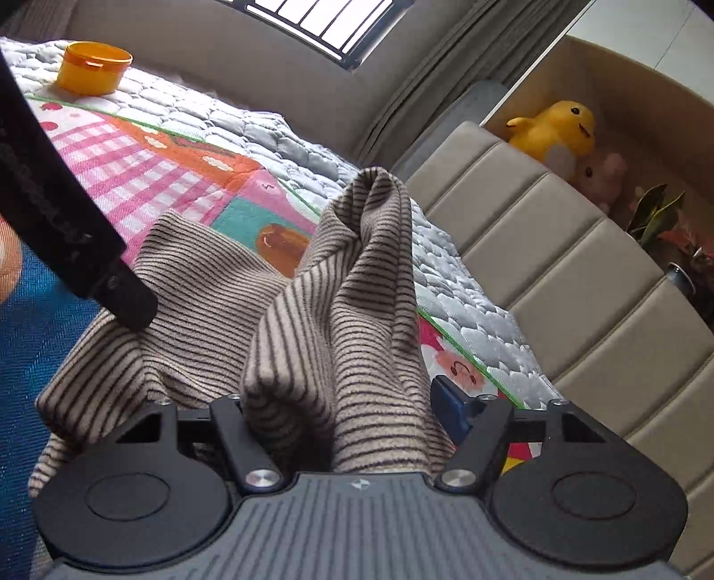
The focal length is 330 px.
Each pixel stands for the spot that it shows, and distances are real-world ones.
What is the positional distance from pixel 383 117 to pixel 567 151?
0.966 meters

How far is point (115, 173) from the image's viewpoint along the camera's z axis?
0.212 m

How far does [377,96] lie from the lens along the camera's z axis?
1.461 metres

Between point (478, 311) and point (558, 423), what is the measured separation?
1.665ft

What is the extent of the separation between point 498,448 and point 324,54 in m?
1.687

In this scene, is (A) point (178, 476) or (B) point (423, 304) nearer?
(A) point (178, 476)

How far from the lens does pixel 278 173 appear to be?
1.464 ft

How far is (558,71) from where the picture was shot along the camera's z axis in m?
0.794

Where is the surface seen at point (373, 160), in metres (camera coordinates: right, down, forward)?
(0.070, -0.742, 1.642)

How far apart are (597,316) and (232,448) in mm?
665

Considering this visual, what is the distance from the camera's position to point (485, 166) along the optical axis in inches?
31.14

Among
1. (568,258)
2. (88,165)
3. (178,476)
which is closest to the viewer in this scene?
(178,476)

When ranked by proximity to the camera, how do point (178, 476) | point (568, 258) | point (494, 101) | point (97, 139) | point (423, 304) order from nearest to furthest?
point (178, 476)
point (97, 139)
point (423, 304)
point (568, 258)
point (494, 101)

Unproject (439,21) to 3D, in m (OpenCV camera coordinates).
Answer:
(0.403, -1.426, 1.209)

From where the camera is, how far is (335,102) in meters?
1.429

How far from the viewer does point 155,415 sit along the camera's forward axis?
70 millimetres

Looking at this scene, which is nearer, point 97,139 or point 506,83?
point 97,139

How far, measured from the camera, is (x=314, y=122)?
1461 millimetres

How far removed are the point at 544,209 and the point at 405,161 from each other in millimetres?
1068

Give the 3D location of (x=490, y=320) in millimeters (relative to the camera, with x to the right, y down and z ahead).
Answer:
(231, 32, 563)

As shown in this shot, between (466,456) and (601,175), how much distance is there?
4.211 feet

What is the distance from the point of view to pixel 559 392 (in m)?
0.540
